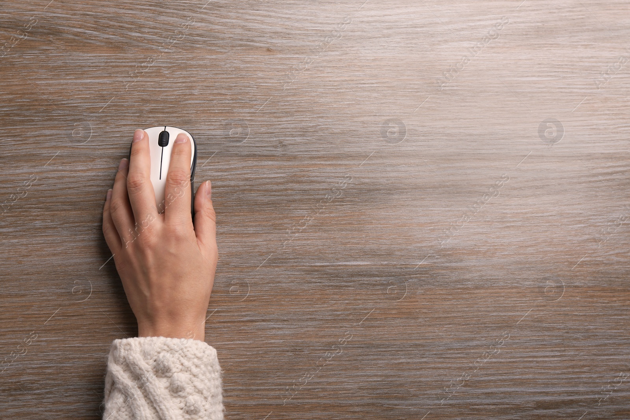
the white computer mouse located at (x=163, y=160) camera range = 38.3 cm
